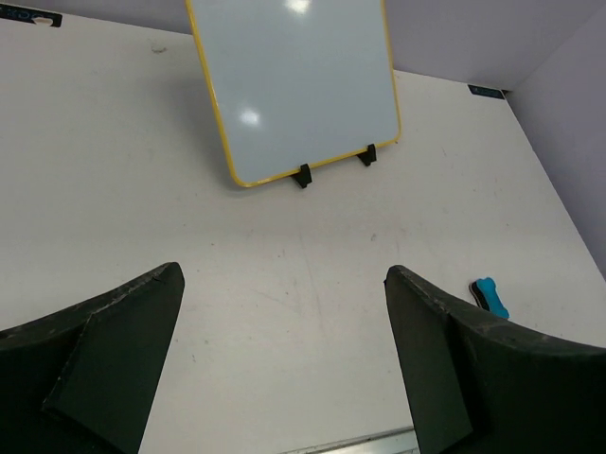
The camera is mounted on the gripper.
- Please compare the point at [584, 69] and the point at [357, 402] and say which is nearer to the camera.
- the point at [357, 402]
- the depth at the point at [595, 317]? A rough figure will do.
- 26 in
- How far from the camera would you say the point at [256, 432] is? A rough figure will do.
- 17 in
- the depth at the point at [82, 387]? A rough figure will do.
- 3 in
